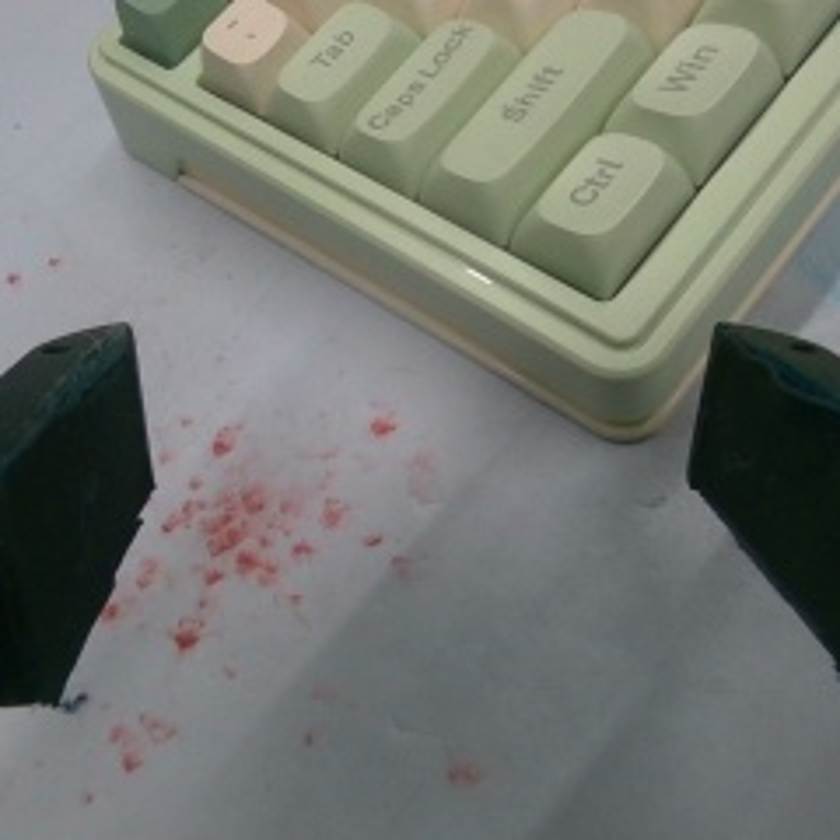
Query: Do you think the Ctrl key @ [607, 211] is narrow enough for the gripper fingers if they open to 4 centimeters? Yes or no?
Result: yes
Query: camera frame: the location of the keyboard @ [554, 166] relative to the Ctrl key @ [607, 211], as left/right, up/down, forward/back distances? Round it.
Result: 1 centimeter left, 1 centimeter up and 1 centimeter forward
